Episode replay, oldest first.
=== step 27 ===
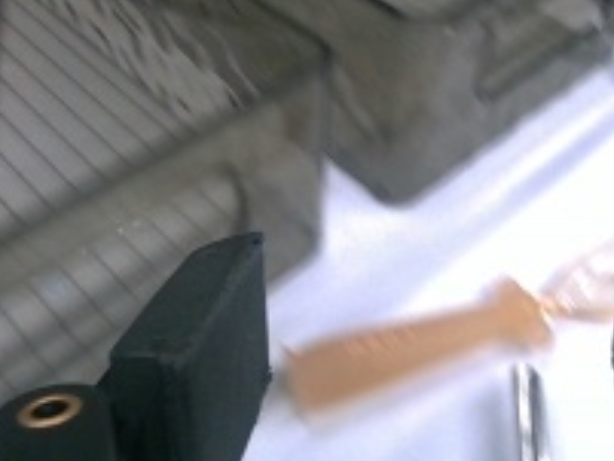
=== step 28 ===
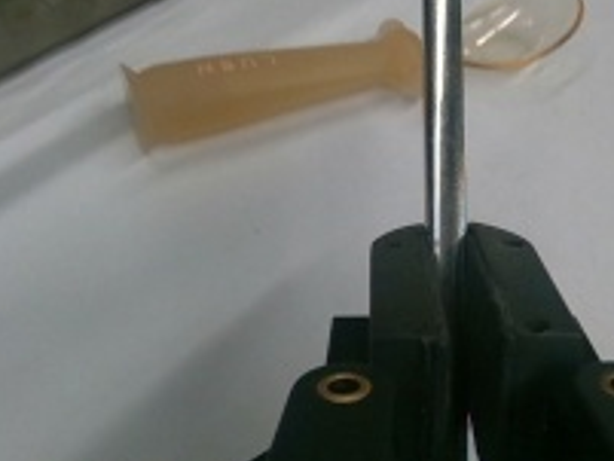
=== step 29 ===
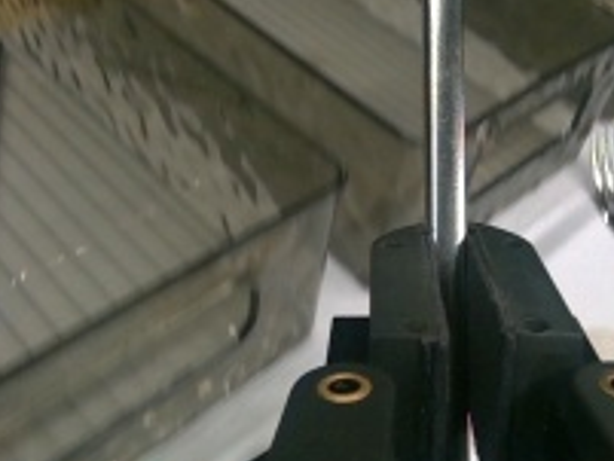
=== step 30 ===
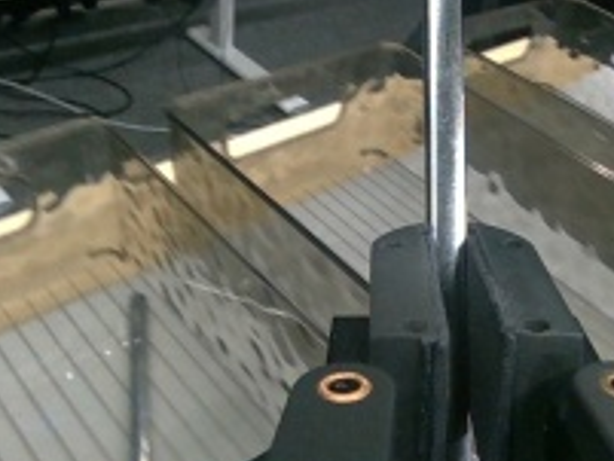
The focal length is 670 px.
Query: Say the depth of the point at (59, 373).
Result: about 288 mm
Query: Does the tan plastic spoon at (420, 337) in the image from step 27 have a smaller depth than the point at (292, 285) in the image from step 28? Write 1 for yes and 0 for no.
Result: 0
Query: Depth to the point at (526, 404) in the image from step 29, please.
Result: about 74 mm
